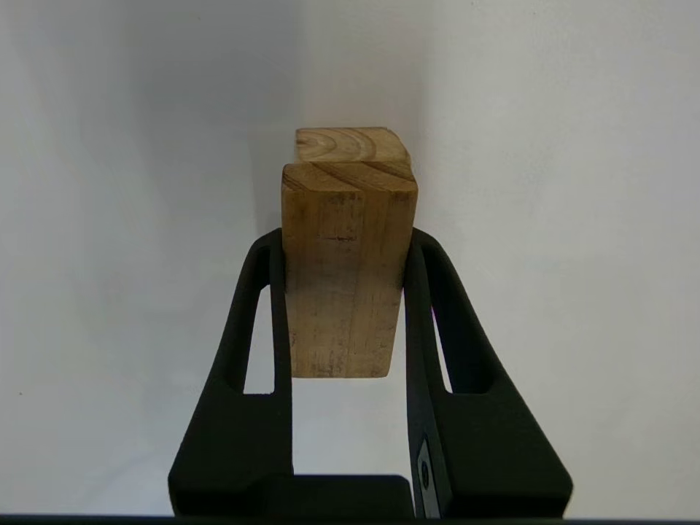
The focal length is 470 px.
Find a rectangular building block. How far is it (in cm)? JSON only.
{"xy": [347, 280], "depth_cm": 12.4}
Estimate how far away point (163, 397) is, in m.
0.197
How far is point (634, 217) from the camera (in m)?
0.165
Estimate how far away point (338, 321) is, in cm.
13.2
